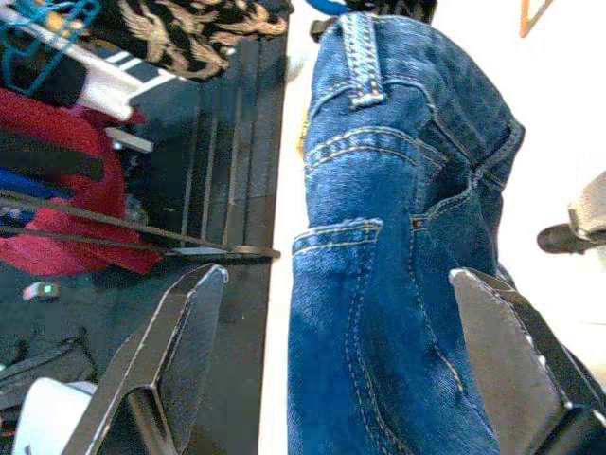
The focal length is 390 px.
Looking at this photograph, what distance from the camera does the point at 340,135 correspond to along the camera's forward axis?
0.17m

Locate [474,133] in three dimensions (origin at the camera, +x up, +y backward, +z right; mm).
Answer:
(53, -221, 97)

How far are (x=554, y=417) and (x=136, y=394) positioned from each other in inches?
2.89

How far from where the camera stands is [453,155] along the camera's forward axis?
21.7cm

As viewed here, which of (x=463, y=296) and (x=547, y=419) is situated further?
(x=463, y=296)

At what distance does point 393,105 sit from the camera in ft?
0.56

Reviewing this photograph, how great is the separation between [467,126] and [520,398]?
17.0 cm

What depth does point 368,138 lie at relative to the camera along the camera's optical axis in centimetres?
16.4

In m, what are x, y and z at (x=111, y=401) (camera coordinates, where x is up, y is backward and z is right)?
(-0.030, -0.064, -0.033)

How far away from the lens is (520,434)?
0.08 metres

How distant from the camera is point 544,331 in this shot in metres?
0.08

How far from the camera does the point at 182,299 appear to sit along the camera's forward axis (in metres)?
0.08

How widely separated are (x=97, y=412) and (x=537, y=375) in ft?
0.26

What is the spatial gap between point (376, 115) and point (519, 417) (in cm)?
12.7

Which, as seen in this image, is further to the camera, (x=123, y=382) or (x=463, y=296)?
(x=463, y=296)

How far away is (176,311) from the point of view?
0.08 m

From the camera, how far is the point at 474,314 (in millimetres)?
99

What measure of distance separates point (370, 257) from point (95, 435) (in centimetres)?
10.2

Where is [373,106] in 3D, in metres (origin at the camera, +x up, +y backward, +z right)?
(0.053, -0.171, 0.030)
